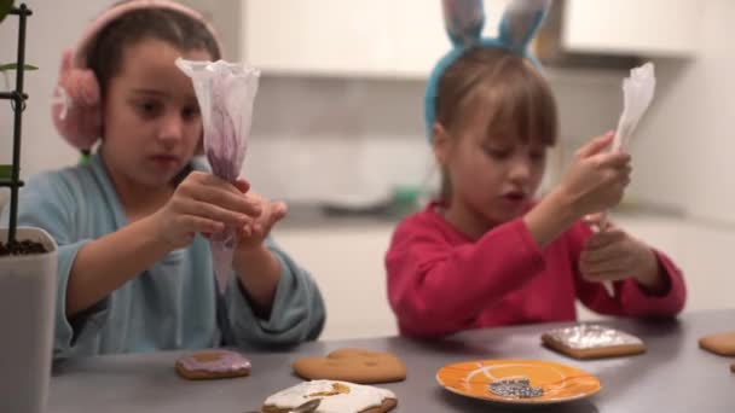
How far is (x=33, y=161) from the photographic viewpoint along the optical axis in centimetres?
132

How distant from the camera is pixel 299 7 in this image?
2.51 metres

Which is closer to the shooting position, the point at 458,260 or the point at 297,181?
the point at 458,260

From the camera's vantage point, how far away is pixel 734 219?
274 centimetres

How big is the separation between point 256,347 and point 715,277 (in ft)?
7.11

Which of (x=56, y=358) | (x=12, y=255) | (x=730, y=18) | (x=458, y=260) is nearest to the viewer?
(x=12, y=255)

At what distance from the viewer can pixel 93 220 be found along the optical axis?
1137 millimetres

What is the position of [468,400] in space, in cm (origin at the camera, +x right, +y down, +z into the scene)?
(9, 18, 77)

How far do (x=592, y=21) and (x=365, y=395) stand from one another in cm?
239

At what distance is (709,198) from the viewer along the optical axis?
286 cm

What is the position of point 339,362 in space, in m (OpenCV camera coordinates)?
(-0.03, 0.16, 0.85)

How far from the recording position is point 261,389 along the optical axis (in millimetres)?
794

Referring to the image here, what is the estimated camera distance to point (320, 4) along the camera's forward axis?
2.53 m

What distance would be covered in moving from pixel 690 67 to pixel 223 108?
2.58m

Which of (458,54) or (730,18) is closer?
(458,54)

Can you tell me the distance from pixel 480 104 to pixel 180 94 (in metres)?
0.49

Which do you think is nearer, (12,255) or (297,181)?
(12,255)

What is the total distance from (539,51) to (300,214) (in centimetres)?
110

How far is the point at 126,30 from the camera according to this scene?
3.88 feet

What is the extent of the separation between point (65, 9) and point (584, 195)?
876mm

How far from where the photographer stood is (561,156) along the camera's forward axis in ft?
10.4

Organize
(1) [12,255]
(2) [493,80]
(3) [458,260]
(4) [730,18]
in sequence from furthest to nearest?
1. (4) [730,18]
2. (2) [493,80]
3. (3) [458,260]
4. (1) [12,255]

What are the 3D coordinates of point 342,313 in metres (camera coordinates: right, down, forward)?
(-0.08, 0.33, 2.53)
